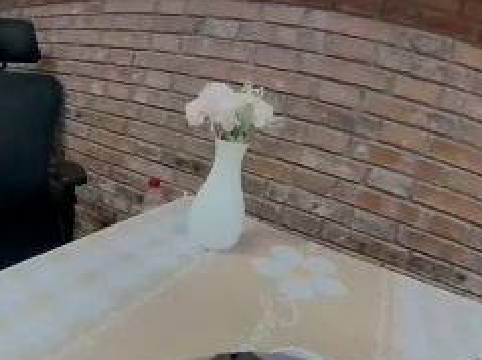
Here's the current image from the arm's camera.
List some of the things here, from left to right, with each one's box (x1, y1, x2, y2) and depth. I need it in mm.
1. white flower bouquet: [186, 83, 277, 144]; 465 mm
2. white vase: [188, 140, 247, 251]; 539 mm

